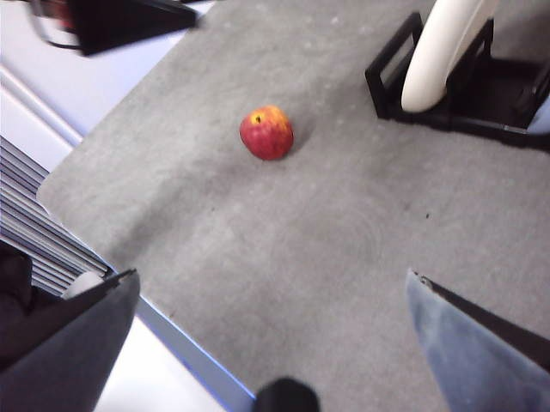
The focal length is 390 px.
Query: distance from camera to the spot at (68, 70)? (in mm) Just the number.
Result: 1360
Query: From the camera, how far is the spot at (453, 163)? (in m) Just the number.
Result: 0.446
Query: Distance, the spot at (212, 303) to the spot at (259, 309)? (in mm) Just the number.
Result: 68
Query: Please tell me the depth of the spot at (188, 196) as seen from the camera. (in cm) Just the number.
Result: 60.8
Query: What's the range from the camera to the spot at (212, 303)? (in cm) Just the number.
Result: 47.5
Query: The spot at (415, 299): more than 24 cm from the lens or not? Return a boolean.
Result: False
